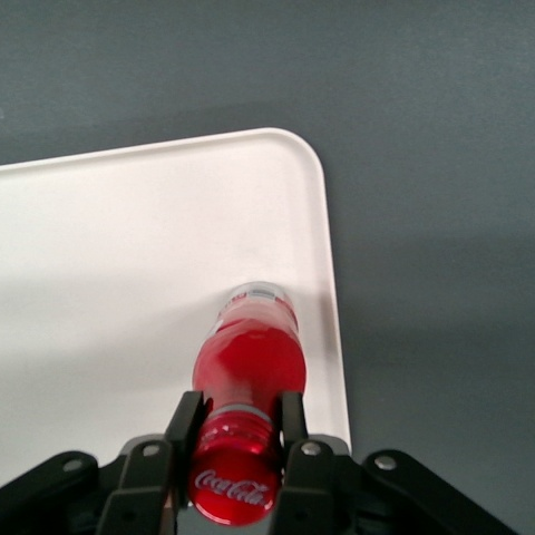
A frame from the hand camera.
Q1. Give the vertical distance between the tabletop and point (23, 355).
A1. 0.0cm

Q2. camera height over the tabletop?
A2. 28.2cm

